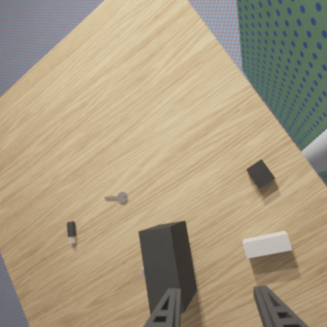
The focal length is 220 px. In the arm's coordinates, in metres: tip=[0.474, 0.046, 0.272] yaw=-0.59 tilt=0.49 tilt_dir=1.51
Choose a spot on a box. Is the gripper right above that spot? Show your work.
Box: at (167, 262)
Where the gripper would land: (243, 219)
Offset right in the image ≈ -0.121 m
Offset up in the image ≈ -0.060 m
Image right, in the arm's axes = (cos(yaw), sin(yaw)) = (cos(-0.59), sin(-0.59)) = (0.831, -0.556)
Image up, in the arm's axes = (-sin(yaw), cos(yaw)) = (0.556, 0.831)
Move = offset right * image right + offset up * image up = -0.121 * (0.831, -0.556) + (-0.060) * (0.556, 0.831) = (-0.134, 0.017) m
Target = tip + move = (0.474, 0.046) + (-0.134, 0.017) = (0.340, 0.063) m
Length of the move = sqrt((-0.134)^2 + 0.017^2) = 0.135 m
Lined up (within 0.02 m)? 0.135 >= 0.02, so no
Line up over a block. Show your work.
Block: at (267, 244)
Where the gripper would land: (243, 219)
Offset right in the image ≈ 0.039 m
Offset up in the image ≈ -0.039 m
Image right, in the arm's axes = (cos(yaw), sin(yaw)) = (cos(-0.59), sin(-0.59)) = (0.831, -0.556)
Image up, in the arm's axes = (-sin(yaw), cos(yaw)) = (0.556, 0.831)
Move = offset right * image right + offset up * image up = 0.039 * (0.831, -0.556) + (-0.039) * (0.556, 0.831) = (0.011, -0.054) m
Target = tip + move = (0.474, 0.046) + (0.011, -0.054) = (0.485, -0.008) m
Length of the move = sqrt(0.011^2 + (-0.054)^2) = 0.055 m
Lined up already (within 0.02 m)? 0.055 >= 0.02, so no
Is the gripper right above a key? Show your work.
Key: at (120, 198)
Where the gripper would land: (243, 219)
Offset right in the image ≈ -0.262 m
Offset up in the image ≈ 0.046 m
Image right, in the arm's axes = (cos(yaw), sin(yaw)) = (cos(-0.59), sin(-0.59)) = (0.831, -0.556)
Image up, in the arm's axes = (-sin(yaw), cos(yaw)) = (0.556, 0.831)
Move = offset right * image right + offset up * image up = -0.262 * (0.831, -0.556) + 0.046 * (0.556, 0.831) = (-0.192, 0.184) m
Target = tip + move = (0.474, 0.046) + (-0.192, 0.184) = (0.282, 0.230) m
Length of the move = sqrt((-0.192)^2 + 0.184^2) = 0.266 m
Lined up (within 0.02 m)? 0.266 >= 0.02, so no
